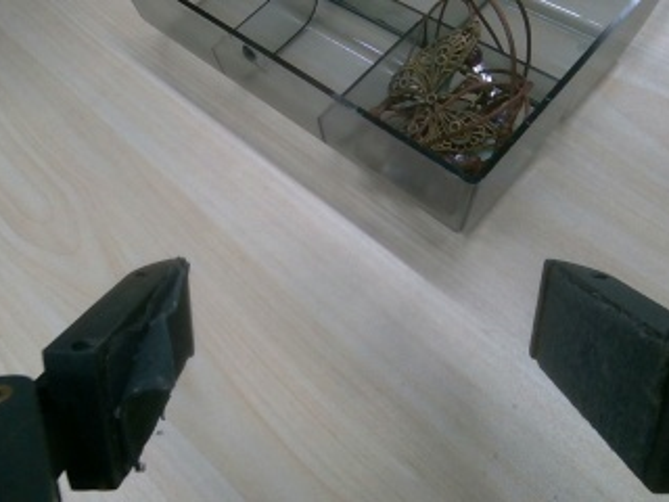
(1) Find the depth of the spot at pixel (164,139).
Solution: 19.8 cm.
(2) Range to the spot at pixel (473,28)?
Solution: I'd estimate 16.4 cm.
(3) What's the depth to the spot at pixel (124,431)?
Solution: Depth: 6.8 cm.
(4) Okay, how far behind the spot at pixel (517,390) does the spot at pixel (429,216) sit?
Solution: It's 2.6 cm farther away.
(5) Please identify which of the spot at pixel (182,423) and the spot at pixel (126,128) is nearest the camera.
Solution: The spot at pixel (182,423) is closest.
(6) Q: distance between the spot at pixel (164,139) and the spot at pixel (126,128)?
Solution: Just about 2.1 cm.
